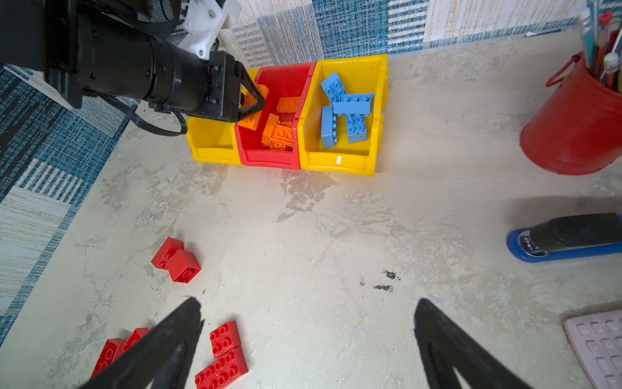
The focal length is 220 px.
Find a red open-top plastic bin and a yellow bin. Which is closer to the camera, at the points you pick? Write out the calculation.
Red open-top plastic bin: pixel (286, 80), depth ≈ 43.0 cm
Yellow bin: pixel (363, 72), depth ≈ 37.1 cm
Depths: 37.1 < 43.0
Closer to the camera: yellow bin
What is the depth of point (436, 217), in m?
0.30
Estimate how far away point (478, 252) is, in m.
0.27
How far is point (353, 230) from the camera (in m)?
0.33
